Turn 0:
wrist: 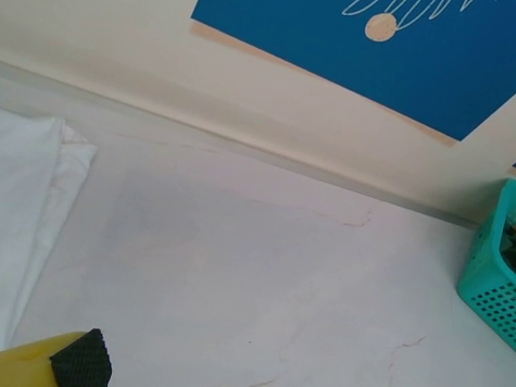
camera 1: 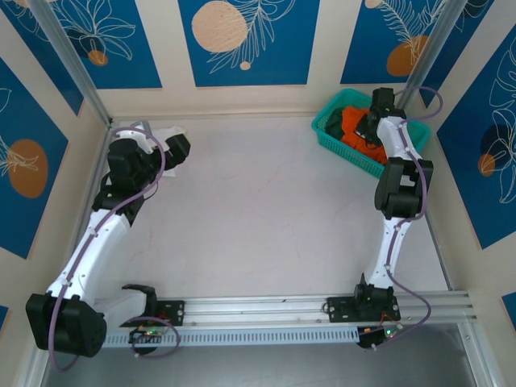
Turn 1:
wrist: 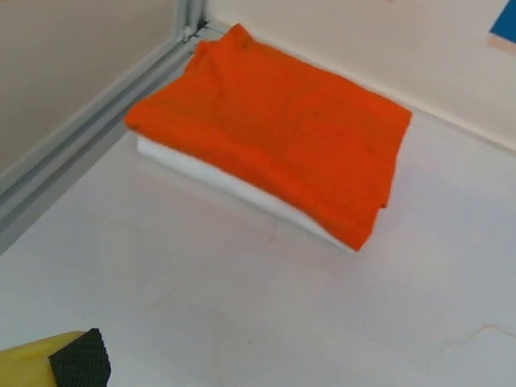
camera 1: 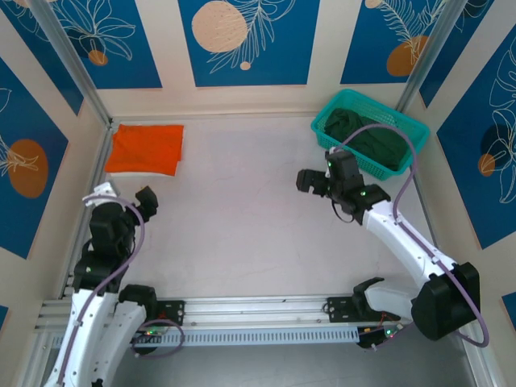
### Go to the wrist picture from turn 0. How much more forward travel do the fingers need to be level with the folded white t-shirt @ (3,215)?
0.216 metres in the pointing direction.

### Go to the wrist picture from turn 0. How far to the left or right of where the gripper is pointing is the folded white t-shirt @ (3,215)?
It's 0.238 metres to the left.

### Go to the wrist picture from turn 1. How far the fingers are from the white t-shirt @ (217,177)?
Distance is 0.322 metres.

